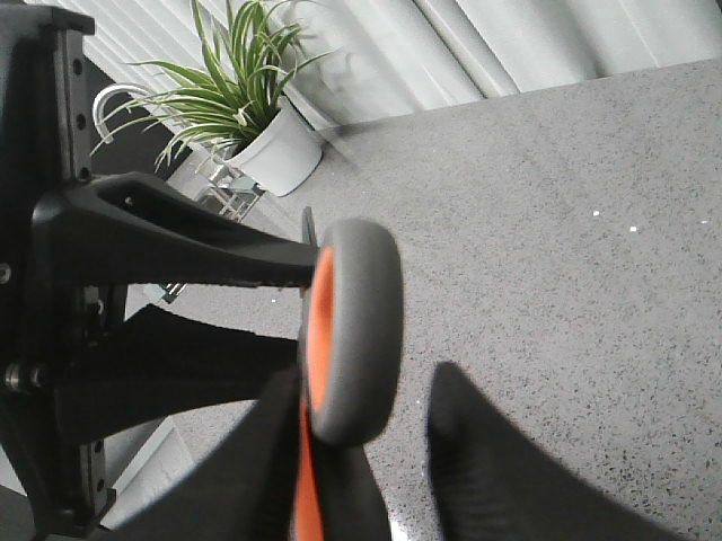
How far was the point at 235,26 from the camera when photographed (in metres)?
0.973

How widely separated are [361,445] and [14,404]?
130 mm

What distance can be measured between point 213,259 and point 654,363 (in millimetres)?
324

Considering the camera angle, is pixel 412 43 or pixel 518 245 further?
pixel 412 43

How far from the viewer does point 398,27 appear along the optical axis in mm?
818

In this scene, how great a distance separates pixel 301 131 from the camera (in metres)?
1.122

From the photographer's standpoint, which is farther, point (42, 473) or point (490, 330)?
point (490, 330)

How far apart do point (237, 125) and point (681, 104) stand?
790 mm

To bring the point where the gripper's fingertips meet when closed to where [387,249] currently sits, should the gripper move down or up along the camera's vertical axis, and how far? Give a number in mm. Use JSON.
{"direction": "up", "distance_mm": 33}

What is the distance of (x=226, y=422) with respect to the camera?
27.47 inches

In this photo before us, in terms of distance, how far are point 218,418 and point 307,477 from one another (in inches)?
27.19

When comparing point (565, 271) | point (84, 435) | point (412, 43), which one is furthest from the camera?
point (412, 43)

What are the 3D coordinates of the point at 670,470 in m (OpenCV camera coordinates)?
(0.176, 0.122, 0.320)

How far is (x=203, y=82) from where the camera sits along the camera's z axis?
3.535 feet

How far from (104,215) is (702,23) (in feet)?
1.926

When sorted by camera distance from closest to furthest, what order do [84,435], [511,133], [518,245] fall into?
[84,435] → [518,245] → [511,133]

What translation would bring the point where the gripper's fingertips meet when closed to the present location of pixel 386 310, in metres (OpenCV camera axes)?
(0.002, -0.024, -0.039)

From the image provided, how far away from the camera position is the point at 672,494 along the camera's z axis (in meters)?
0.311

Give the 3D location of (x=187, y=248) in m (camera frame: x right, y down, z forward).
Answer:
(-0.050, -0.003, 0.157)

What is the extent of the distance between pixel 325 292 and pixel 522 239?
0.483 m

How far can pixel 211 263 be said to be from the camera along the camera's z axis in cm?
15.8

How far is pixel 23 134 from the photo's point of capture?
146 mm

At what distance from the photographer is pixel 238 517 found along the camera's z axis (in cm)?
6.5

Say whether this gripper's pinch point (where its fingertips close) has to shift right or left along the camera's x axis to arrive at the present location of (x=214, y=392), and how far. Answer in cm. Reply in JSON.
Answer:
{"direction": "left", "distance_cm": 4.8}

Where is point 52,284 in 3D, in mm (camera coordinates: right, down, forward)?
(-89, 7, 159)

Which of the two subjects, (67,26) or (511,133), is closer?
(67,26)

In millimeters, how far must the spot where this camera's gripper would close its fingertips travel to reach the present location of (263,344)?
71
